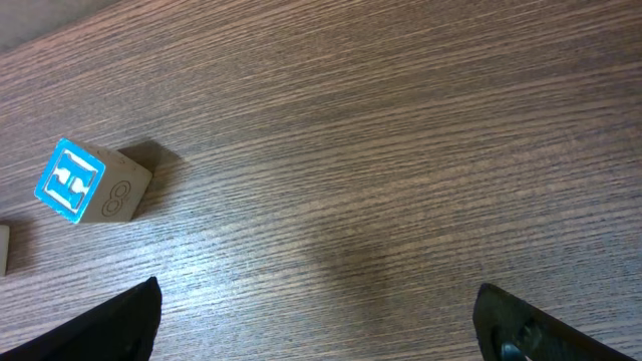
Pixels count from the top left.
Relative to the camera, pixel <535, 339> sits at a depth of 7.0 cm.
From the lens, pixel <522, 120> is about 13.8 cm away.
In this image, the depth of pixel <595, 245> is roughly 12.8 cm.
